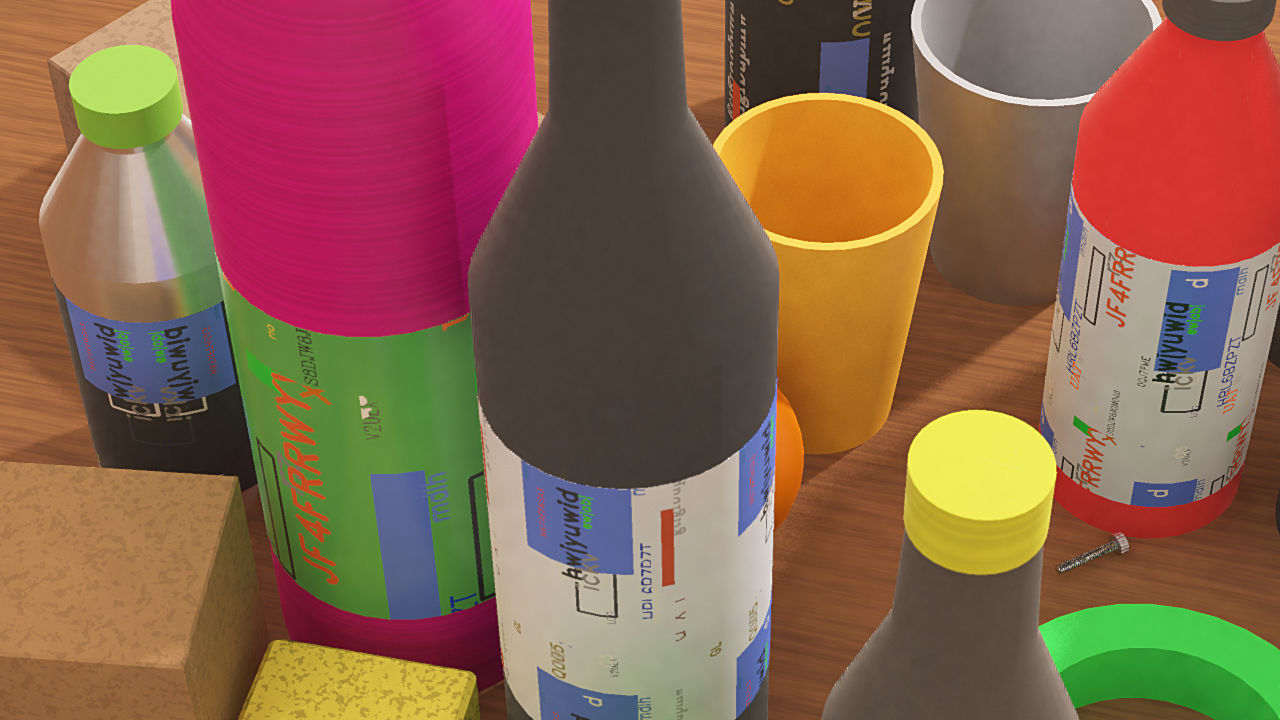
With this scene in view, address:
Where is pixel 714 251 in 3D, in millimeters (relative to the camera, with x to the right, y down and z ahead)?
(17, -25, 607)

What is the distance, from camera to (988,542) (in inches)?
20.68

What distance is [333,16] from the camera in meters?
0.605

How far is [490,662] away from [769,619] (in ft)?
0.320

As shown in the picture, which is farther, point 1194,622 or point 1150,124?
point 1194,622

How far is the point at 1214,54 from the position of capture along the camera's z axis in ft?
2.308

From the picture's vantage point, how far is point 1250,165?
716mm

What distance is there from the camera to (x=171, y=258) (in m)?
0.745

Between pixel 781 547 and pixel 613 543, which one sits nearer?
pixel 613 543

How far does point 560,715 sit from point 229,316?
140 mm

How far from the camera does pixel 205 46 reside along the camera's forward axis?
2.037ft

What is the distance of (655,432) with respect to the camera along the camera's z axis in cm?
62.2

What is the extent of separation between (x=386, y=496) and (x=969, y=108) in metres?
0.237

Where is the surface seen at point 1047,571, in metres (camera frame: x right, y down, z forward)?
(0.126, 0.065, 0.809)

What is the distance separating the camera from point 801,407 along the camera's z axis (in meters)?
0.826

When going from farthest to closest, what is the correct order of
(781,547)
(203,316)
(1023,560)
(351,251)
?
(781,547) > (203,316) > (351,251) > (1023,560)

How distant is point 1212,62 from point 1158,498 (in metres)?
0.158

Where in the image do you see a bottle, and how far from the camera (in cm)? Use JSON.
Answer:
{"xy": [144, 278], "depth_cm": 74.5}
